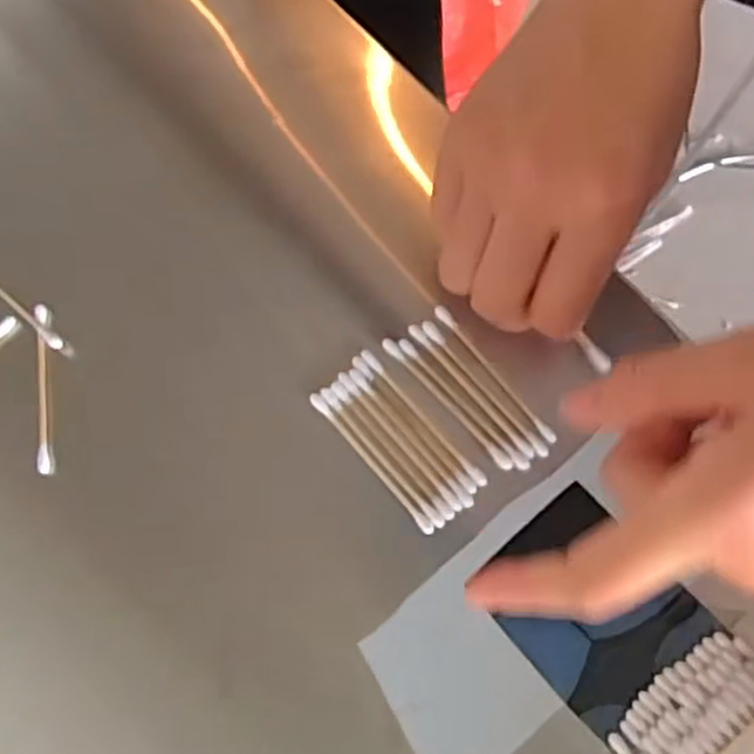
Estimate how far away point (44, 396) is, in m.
0.335
